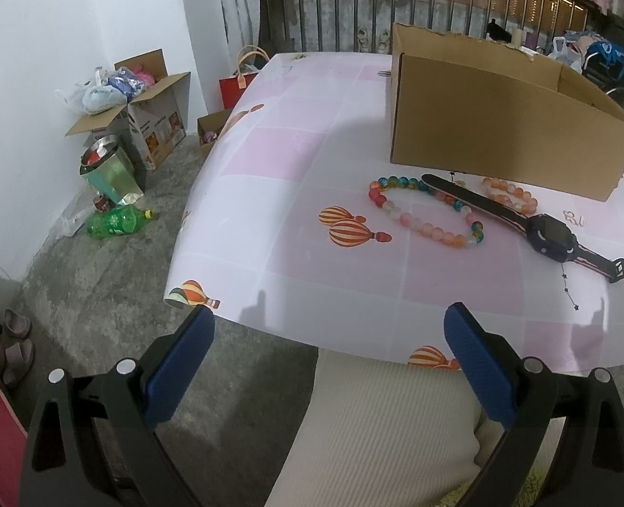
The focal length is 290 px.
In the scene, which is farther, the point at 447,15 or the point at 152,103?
the point at 447,15

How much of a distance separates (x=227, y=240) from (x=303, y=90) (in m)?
0.30

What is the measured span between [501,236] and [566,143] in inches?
4.86

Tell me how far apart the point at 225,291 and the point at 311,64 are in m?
0.48

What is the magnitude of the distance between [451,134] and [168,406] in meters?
0.27

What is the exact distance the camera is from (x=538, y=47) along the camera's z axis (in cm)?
73.1

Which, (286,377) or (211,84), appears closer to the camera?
(286,377)

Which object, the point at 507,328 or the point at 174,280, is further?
the point at 174,280

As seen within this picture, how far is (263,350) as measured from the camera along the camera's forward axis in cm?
62.7

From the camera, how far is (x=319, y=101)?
14.00 inches

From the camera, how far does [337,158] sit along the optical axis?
27.0 centimetres

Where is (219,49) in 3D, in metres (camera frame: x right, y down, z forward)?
(-0.439, -0.908, 1.004)

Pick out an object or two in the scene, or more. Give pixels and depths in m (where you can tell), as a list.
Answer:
- green bottle [117,221]: 0.810 m
- open cardboard box [504,128]: 0.190 m
- orange-pink bead bracelet [510,192]
- pink checked table [309,192]: 0.242 m
- multicoloured bead bracelet [415,223]
- dark purple smartwatch [552,233]: 0.177 m

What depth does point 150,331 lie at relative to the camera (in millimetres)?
651

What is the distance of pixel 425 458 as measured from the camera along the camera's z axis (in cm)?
13.0

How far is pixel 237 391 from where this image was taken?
0.57 m

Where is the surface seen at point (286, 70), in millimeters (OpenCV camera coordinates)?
(-53, -340, 456)

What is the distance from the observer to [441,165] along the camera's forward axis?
244 millimetres
